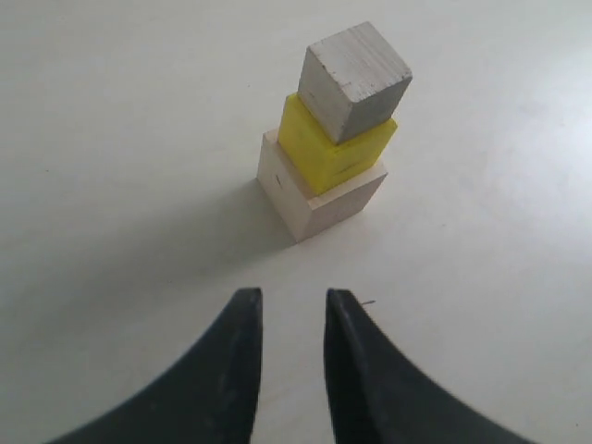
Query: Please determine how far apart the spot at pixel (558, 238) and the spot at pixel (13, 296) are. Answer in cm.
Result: 51.1 cm.
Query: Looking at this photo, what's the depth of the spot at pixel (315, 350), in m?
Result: 0.389 m.
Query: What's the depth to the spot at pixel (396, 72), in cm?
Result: 28.4 cm.
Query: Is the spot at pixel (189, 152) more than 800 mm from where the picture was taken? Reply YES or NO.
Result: NO.
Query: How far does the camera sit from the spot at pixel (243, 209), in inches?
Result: 17.3 in.
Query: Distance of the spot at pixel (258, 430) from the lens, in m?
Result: 0.356 m.
